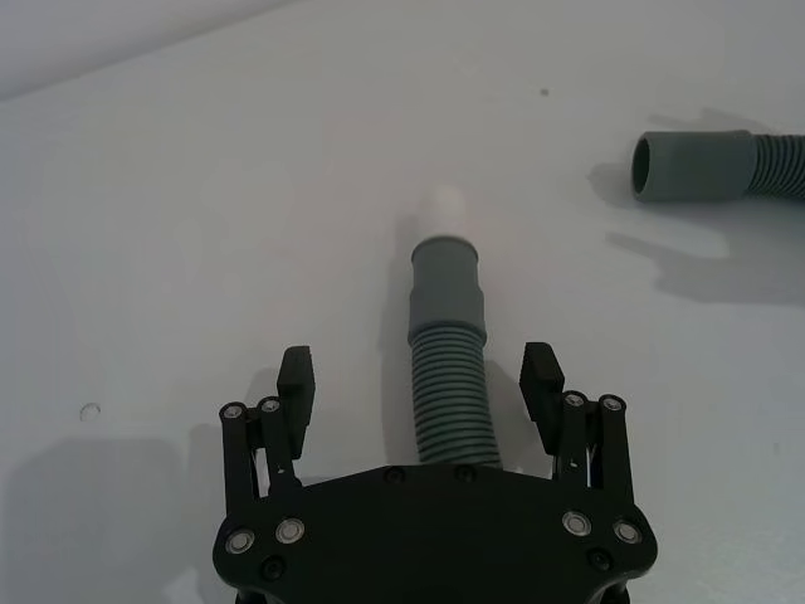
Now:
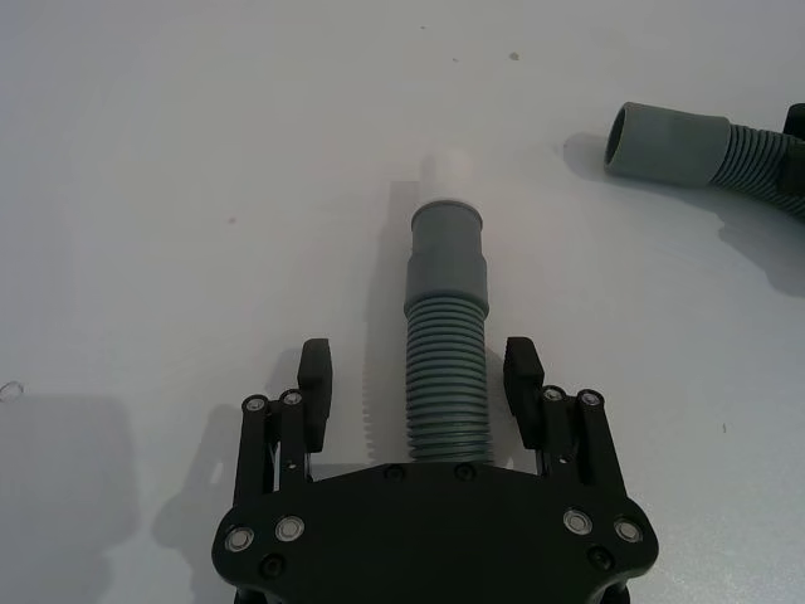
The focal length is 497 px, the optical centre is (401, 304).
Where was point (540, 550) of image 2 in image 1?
on the gripper
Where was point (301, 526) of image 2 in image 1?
on the gripper
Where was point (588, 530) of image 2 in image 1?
on the gripper
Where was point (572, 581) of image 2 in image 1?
on the gripper
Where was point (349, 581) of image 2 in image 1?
on the gripper
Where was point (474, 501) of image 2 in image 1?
on the gripper
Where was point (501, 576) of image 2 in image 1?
on the gripper
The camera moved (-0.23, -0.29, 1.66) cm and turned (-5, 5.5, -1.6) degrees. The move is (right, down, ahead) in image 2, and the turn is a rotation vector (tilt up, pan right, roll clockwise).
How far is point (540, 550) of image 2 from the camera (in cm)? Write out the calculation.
Same point in image 1: it moves with the camera, so can't triangulate
Depth ≈ 9.6 cm
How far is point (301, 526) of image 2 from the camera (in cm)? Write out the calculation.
Same point in image 1: it moves with the camera, so can't triangulate
Depth ≈ 10.3 cm
